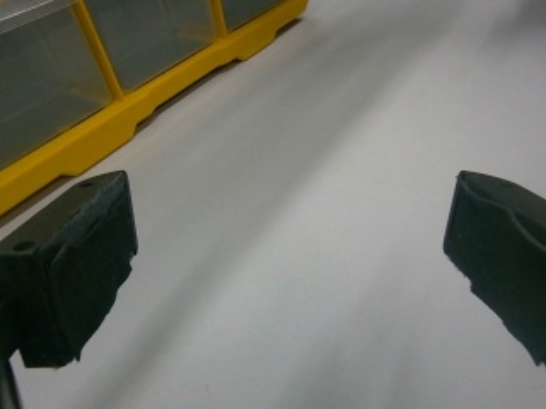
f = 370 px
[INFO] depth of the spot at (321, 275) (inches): 6.7
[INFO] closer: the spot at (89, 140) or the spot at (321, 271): spot at (321, 271)
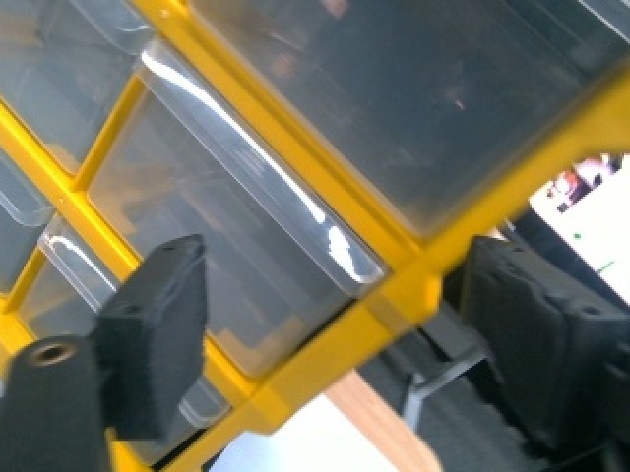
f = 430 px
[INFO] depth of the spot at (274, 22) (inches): 5.4
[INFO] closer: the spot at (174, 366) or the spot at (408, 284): spot at (174, 366)
